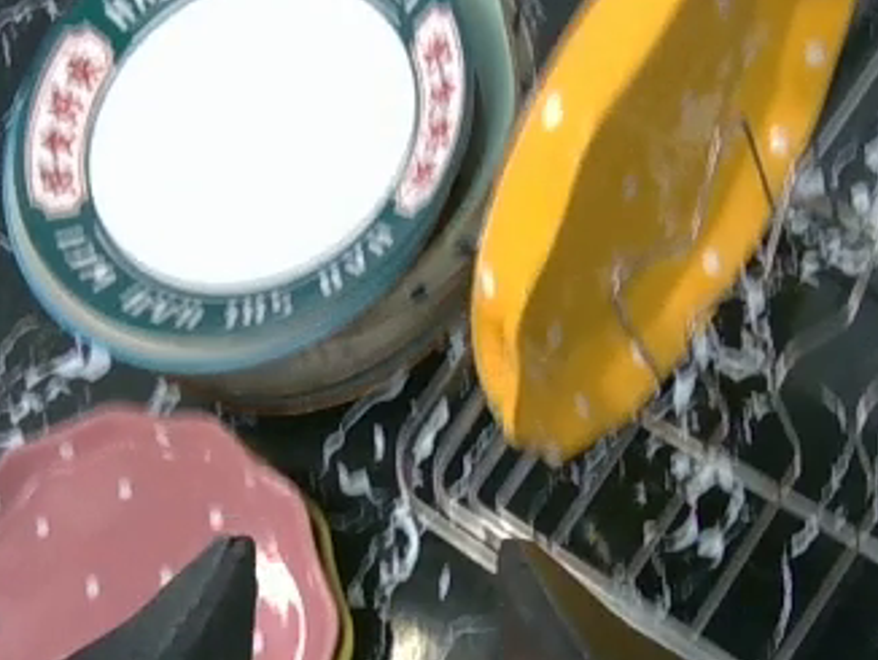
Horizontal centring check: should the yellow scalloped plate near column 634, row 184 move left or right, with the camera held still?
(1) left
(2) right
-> 1
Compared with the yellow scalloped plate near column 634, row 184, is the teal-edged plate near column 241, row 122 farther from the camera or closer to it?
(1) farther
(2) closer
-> 1
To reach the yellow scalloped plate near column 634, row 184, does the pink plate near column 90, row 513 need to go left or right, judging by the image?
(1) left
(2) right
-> 2
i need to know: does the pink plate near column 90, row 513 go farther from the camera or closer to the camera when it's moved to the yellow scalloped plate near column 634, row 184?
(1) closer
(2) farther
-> 1
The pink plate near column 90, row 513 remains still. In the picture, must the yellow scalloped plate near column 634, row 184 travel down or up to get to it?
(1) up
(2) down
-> 2
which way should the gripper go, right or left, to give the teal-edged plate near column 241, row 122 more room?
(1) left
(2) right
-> 2
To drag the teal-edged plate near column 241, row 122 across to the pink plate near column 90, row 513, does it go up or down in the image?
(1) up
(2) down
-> 2
